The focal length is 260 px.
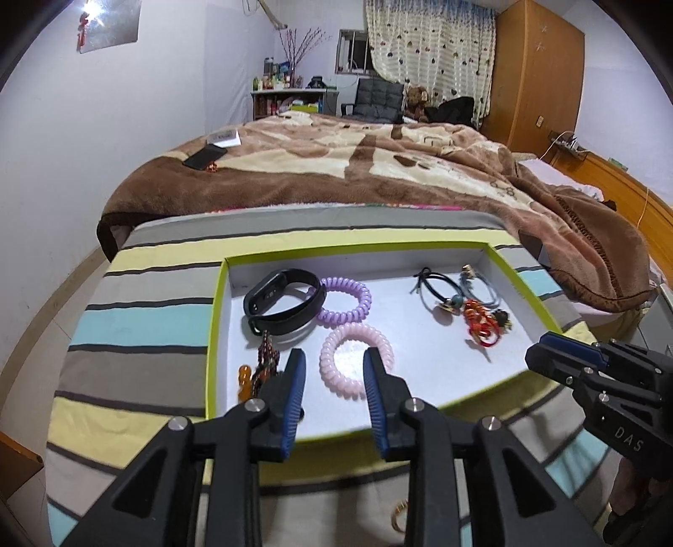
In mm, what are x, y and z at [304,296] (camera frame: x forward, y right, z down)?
(219, -24, 7)

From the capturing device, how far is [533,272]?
0.911 feet

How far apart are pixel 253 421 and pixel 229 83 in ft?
7.798

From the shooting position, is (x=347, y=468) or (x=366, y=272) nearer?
(x=347, y=468)

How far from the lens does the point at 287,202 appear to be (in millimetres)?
490

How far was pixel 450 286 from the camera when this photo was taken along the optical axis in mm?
241

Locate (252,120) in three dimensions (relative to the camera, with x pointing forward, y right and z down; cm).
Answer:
(201.7, -77.7, -161.0)

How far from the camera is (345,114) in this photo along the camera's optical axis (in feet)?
6.502

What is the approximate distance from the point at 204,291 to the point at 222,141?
0.760 meters

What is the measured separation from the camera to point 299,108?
189.7 centimetres

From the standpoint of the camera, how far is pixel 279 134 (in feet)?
2.873

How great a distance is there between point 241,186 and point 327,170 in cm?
23.9

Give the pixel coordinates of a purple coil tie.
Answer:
(347, 301)

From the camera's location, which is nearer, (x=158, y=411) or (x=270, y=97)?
(x=158, y=411)

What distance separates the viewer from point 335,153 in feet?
2.416

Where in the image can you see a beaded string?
[264, 366]

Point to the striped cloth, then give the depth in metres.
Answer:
(139, 320), 0.183 metres

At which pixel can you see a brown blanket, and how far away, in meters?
(337, 168), 0.657 meters

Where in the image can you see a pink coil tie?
(355, 357)

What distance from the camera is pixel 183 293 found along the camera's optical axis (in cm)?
21.2

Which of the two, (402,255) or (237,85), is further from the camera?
(237,85)

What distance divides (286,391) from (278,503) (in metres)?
0.084

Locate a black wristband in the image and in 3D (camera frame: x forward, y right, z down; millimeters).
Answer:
(286, 301), at (214, -39, 11)
